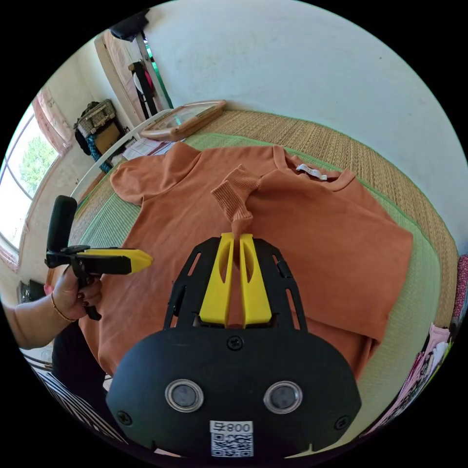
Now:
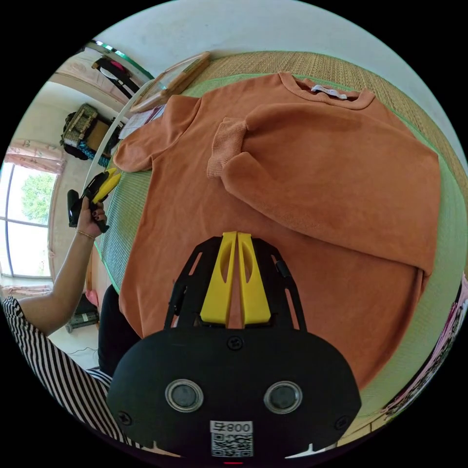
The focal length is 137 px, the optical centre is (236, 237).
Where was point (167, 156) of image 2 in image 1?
[157, 201]
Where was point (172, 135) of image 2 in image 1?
[167, 182]
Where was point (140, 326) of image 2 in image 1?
[96, 347]
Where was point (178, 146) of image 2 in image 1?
[168, 196]
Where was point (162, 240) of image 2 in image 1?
[134, 278]
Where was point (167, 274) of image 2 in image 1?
[132, 310]
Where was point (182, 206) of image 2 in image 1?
[158, 254]
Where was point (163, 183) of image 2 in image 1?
[146, 226]
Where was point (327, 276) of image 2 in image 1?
hidden
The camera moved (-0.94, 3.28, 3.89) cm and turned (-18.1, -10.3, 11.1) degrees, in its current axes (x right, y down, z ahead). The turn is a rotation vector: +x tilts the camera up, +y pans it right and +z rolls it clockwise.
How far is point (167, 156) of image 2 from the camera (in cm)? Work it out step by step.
In image 1: (157, 201)
Lens distortion: too large to triangulate
Depth by eye ≈ 24.3 cm
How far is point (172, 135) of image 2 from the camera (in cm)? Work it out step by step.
In image 1: (167, 182)
Lens distortion: too large to triangulate
Depth by eye ≈ 24.8 cm
